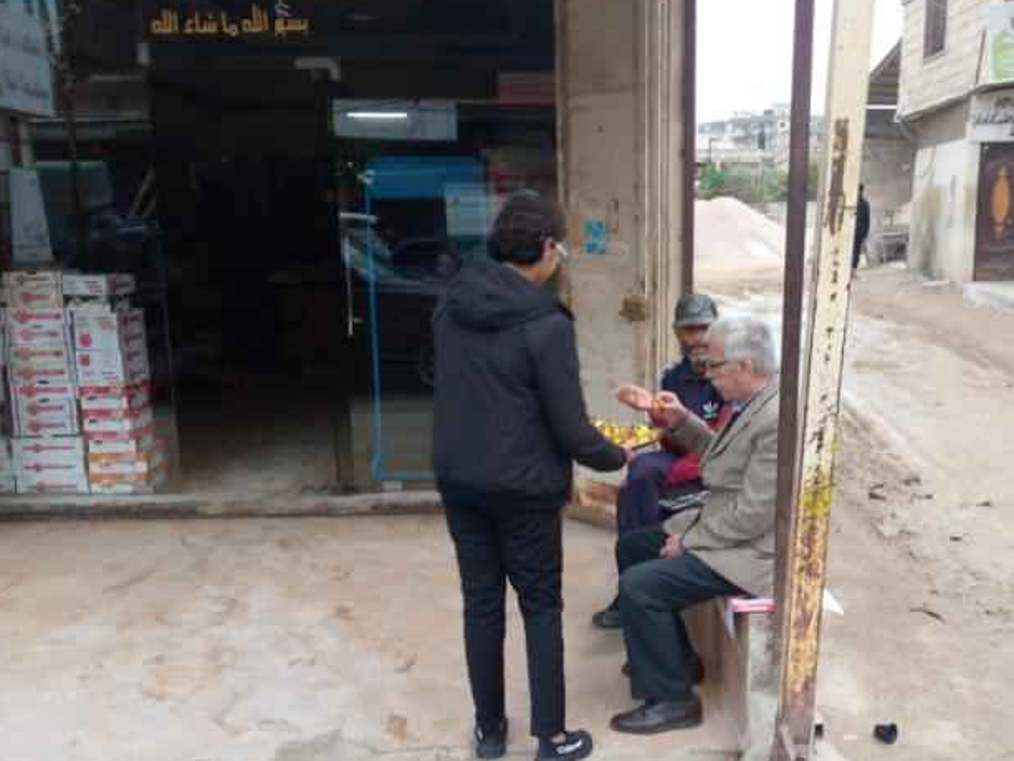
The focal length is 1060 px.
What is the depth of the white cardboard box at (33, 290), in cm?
520.7
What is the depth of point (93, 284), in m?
5.246
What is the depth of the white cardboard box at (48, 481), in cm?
539.5
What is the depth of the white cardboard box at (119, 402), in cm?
536.3
